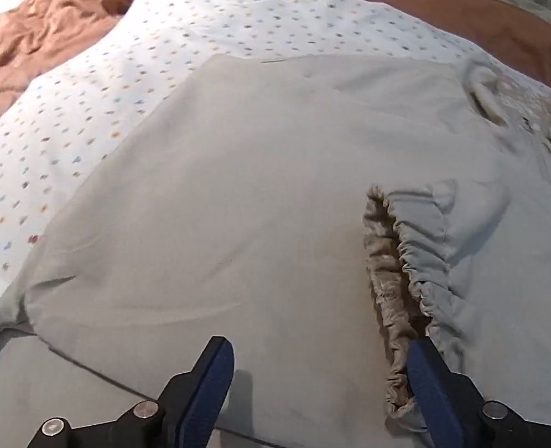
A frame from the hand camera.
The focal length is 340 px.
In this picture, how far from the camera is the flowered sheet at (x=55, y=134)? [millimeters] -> around 248mm
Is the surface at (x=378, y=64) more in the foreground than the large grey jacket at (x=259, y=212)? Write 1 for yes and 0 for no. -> 0
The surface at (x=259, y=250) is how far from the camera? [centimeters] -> around 17cm
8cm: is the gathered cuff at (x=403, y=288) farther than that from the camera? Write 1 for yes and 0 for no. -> 1
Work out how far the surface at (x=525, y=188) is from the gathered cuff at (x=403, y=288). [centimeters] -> around 16cm
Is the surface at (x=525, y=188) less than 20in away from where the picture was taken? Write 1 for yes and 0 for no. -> 1
